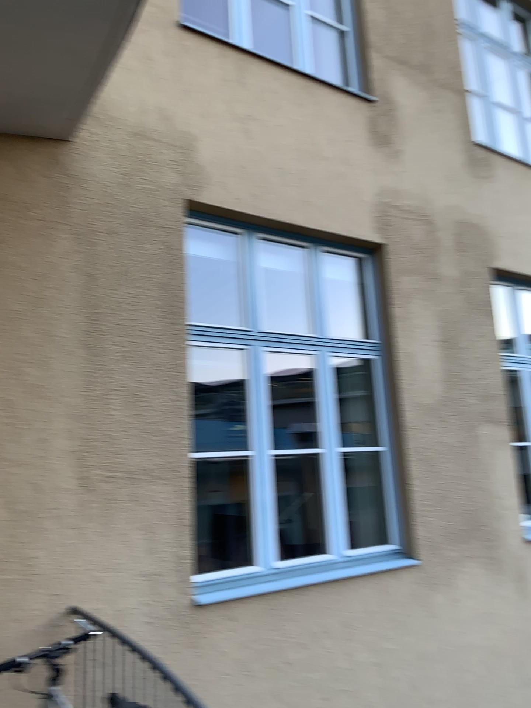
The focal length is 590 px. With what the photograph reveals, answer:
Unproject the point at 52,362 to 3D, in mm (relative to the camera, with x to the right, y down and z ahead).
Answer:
(-1144, 86, 3180)

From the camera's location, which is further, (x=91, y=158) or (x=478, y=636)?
(x=478, y=636)

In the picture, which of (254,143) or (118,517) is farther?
(254,143)

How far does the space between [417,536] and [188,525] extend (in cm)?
190

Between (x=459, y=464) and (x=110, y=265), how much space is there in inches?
123

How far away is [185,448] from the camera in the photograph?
3.49 m

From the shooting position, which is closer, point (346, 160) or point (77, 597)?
point (77, 597)

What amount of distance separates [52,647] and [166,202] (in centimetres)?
256

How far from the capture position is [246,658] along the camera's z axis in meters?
3.43

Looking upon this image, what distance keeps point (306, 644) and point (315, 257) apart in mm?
2699

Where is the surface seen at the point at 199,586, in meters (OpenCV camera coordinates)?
(-0.38, 1.39, 3.42)

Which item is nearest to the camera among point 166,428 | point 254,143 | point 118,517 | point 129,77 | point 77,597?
point 77,597

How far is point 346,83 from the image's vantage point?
486 cm

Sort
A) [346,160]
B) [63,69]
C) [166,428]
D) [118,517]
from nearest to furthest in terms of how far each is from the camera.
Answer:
[63,69] < [118,517] < [166,428] < [346,160]

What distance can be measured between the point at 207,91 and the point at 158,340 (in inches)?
72.8

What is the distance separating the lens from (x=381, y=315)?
475 centimetres

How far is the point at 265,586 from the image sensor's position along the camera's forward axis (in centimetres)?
364

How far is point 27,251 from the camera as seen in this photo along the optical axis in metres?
3.22

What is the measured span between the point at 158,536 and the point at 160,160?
232 cm

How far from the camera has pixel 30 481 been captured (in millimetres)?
3002

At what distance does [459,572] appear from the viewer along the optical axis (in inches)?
177

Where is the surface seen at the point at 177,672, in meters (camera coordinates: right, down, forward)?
(-0.48, 1.79, 3.23)

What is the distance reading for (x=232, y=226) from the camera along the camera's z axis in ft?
13.4
